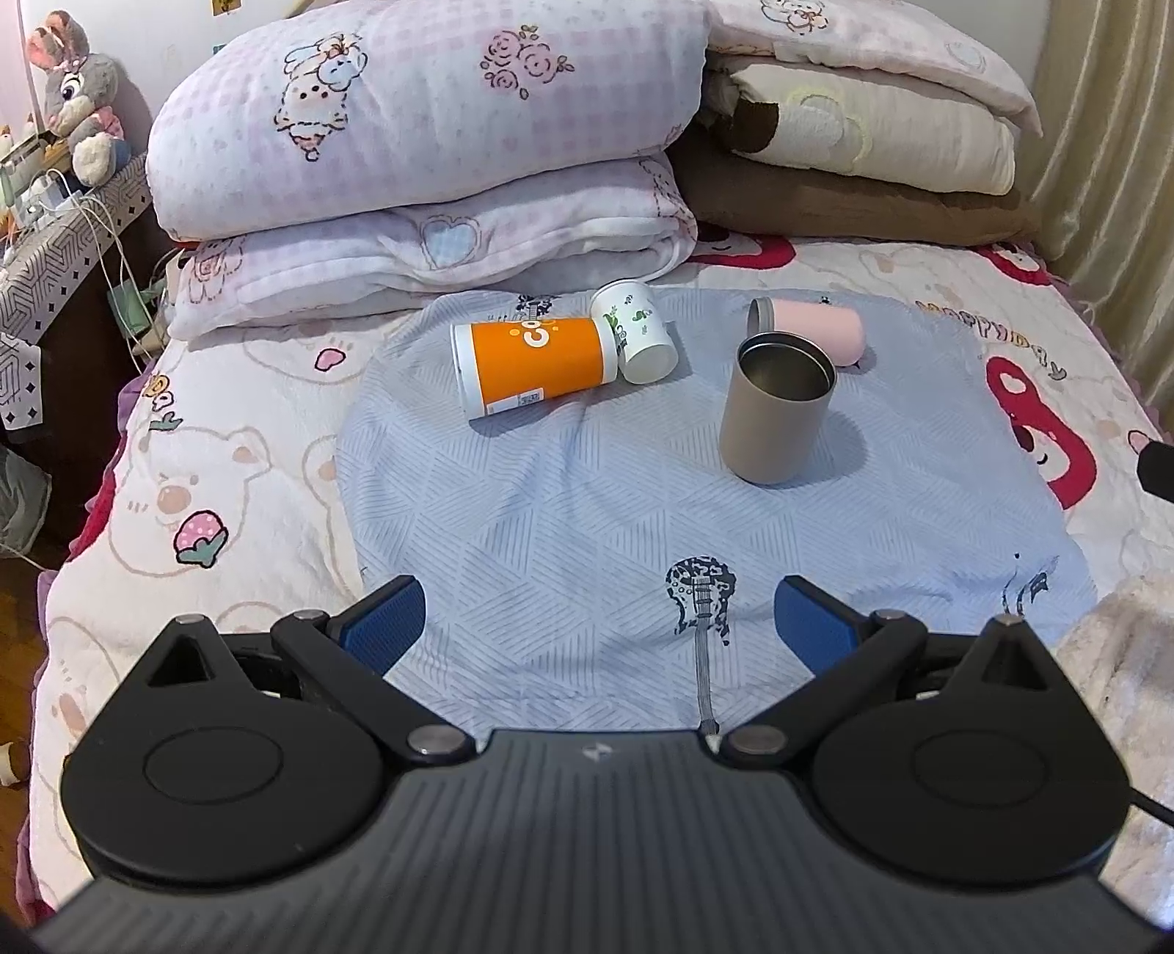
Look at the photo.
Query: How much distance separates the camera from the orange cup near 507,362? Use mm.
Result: 434 millimeters
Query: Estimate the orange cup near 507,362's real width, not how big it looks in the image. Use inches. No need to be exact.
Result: 3 inches
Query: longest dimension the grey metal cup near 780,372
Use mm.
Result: 118 millimeters
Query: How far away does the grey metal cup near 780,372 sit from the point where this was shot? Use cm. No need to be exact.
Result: 39 centimeters
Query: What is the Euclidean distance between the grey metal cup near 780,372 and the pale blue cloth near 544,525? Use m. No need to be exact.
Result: 0.21 meters
